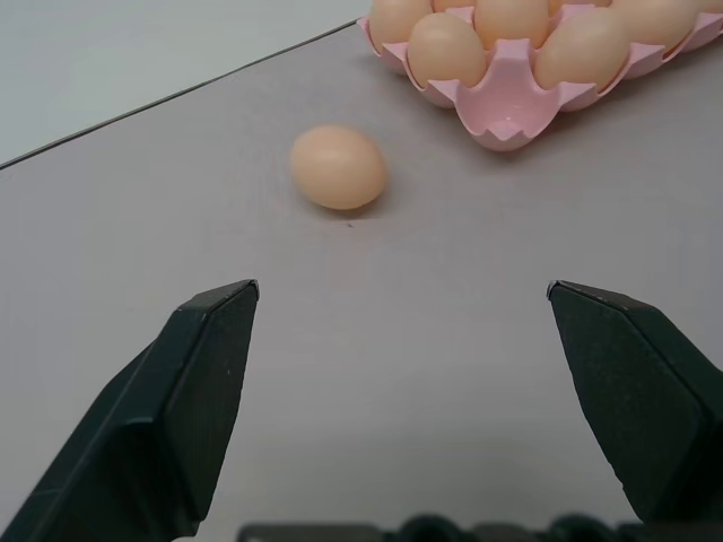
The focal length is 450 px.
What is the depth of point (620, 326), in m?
0.08
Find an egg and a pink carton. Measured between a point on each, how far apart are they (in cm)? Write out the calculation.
Egg: at (337, 164), depth ~ 19.8 cm
Pink carton: at (505, 112), depth ~ 23.4 cm
Gap in the image plane ~ 9.4 cm
Depth gap = 23.4 - 19.8 = 3.6 cm
Straight-line distance = sqrt(gap in the image plane**2 + depth gap**2) = sqrt(9.4**2 + 3.6**2) = 10.1 cm
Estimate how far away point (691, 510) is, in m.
0.06
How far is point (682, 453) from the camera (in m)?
0.06
